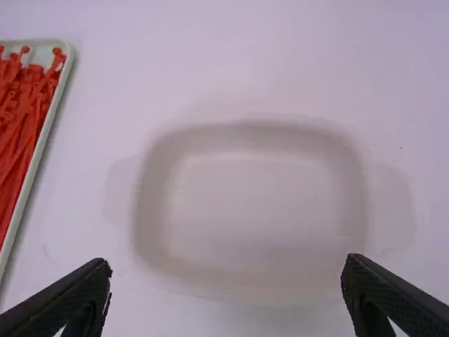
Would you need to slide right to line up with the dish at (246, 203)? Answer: yes
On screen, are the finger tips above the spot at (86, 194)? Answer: No.
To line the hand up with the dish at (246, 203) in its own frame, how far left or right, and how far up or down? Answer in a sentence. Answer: Move the gripper 0.018 meters to the right and 0.062 meters down.
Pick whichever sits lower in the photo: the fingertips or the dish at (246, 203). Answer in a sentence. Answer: In the photo, the fingertips appear lower than the dish at (246, 203).
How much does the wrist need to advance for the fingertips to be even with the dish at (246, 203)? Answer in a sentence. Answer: Only counting the approach direction, the dish at (246, 203) is forward of the fingertip plane by 0.141 meters.
